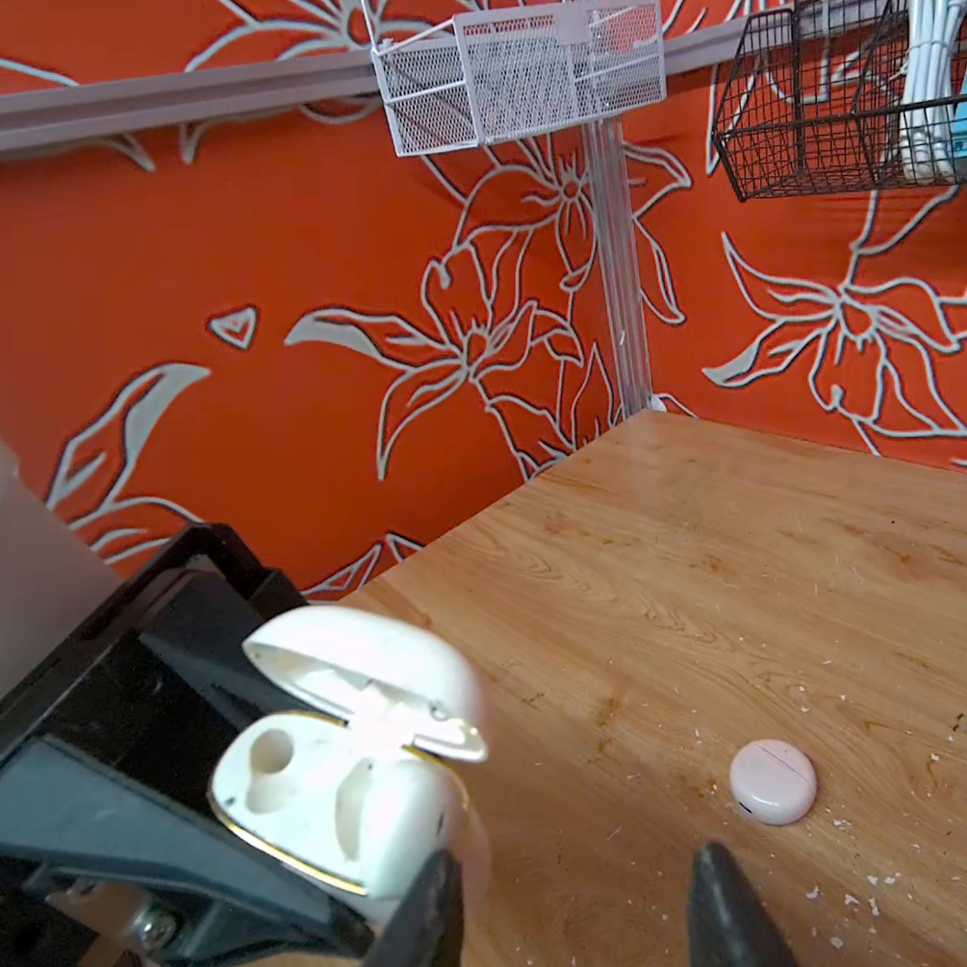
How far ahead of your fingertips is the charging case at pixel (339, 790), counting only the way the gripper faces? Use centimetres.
1.9 cm.
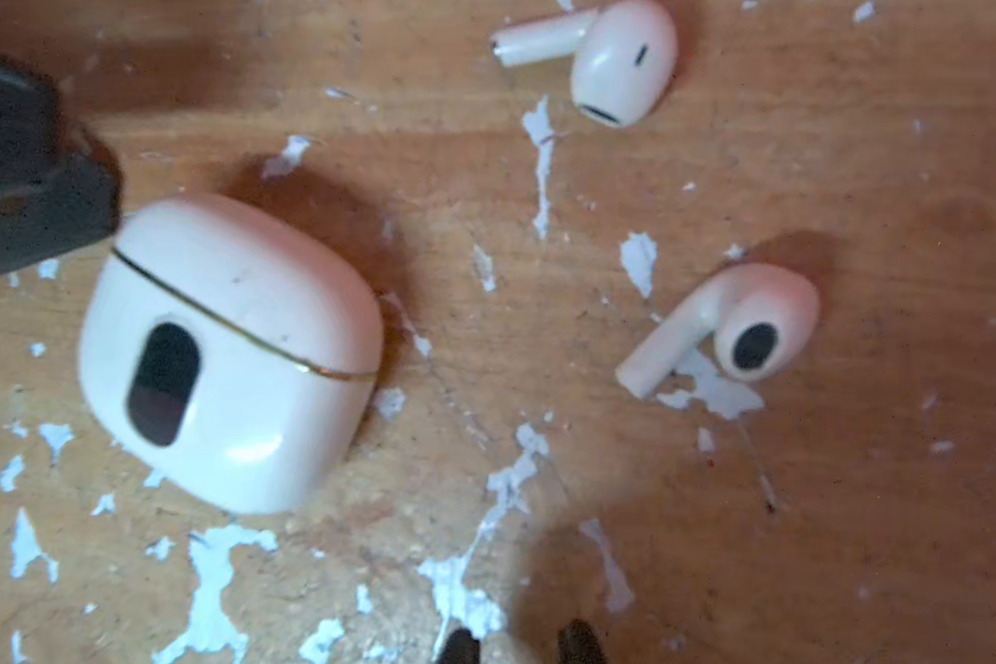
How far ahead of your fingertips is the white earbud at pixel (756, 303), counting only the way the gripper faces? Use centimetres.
1.4 cm.
